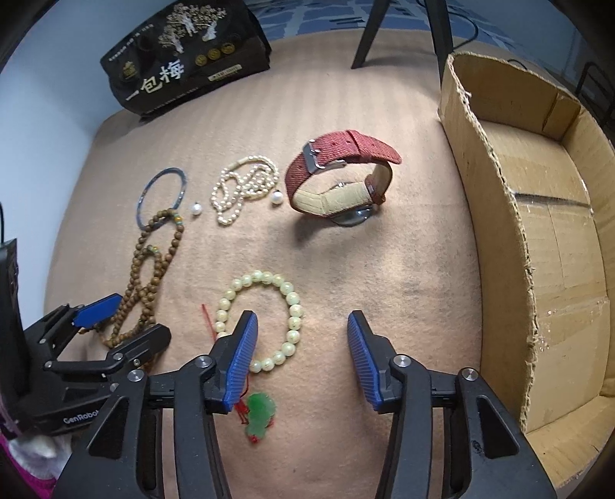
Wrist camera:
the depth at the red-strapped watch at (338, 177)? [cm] around 15.5 centimetres
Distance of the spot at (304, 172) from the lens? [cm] around 10.7 centimetres
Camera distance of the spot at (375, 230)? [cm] around 13.6 centimetres
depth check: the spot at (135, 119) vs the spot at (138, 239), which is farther the spot at (135, 119)
